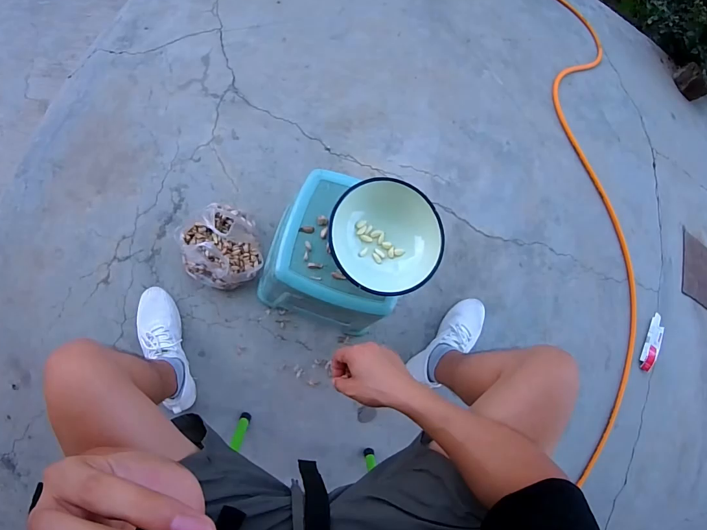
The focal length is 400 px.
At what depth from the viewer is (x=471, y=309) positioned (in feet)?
3.256

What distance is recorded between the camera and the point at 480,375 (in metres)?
0.613

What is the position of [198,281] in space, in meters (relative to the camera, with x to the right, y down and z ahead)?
(-0.361, 0.043, 0.889)

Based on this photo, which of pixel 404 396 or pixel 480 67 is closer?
pixel 404 396

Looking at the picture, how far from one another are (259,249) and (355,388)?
0.513 metres

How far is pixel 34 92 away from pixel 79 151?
3.252 feet

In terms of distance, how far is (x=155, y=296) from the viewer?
0.837 metres

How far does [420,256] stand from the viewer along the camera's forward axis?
0.664 m

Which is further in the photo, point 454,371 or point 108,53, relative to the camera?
point 108,53

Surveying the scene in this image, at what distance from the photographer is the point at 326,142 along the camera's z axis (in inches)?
40.80

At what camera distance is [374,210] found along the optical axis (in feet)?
2.265

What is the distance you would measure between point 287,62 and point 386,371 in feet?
3.133

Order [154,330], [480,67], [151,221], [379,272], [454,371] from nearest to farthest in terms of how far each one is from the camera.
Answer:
1. [379,272]
2. [454,371]
3. [154,330]
4. [151,221]
5. [480,67]

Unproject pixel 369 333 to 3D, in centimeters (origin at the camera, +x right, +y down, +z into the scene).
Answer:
(4.0, 16.7, 97.4)

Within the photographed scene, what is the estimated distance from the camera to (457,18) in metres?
1.252

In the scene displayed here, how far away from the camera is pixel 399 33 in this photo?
1.170m

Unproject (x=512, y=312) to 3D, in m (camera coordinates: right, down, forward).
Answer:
(0.458, 0.142, 1.081)

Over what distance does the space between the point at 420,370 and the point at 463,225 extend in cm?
41.3

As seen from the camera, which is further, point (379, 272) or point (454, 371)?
point (454, 371)

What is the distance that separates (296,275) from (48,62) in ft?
6.186

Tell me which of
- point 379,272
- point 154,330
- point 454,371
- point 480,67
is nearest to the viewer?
point 379,272

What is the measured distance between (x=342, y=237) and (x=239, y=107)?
0.601 metres

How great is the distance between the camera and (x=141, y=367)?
1.669 ft
